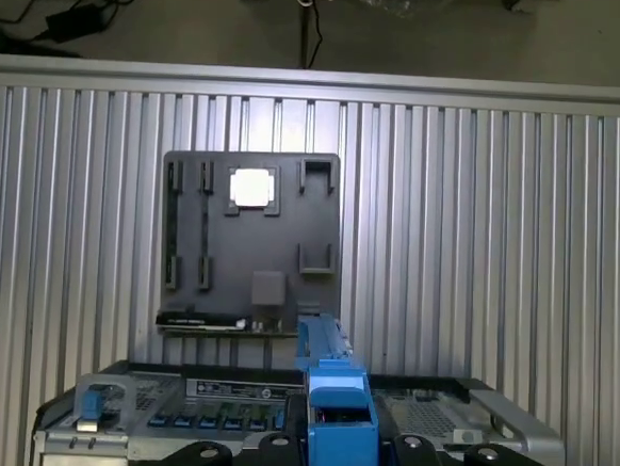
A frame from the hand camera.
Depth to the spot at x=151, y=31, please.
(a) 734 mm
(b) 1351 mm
b
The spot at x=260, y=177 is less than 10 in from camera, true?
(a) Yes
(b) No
b
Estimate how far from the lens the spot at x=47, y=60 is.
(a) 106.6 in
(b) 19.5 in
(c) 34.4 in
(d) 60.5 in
b
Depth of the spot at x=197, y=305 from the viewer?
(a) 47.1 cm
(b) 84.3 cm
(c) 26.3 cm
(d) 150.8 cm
a
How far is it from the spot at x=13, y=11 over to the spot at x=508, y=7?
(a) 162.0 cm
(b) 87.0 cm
a
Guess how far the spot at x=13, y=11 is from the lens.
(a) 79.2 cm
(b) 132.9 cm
b
